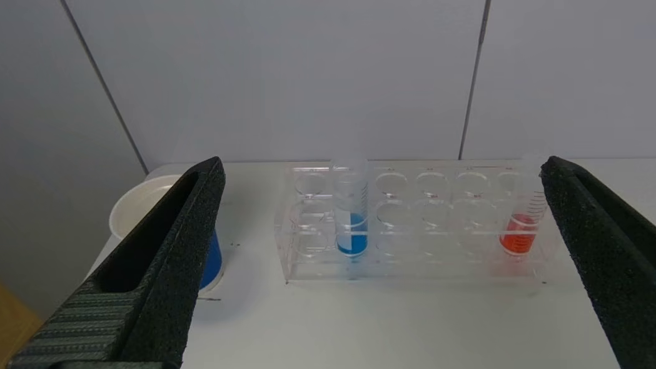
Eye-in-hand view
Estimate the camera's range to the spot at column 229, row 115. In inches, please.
Around 18.8 in.

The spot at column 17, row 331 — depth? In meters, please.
Estimated at 1.215 m.

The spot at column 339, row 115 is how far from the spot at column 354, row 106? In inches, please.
That's roughly 0.9 in.

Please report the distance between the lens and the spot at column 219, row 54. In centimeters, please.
I'd say 42.4 cm.

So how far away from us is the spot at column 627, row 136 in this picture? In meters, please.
Estimated at 0.465 m.

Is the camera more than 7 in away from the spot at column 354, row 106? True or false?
True.

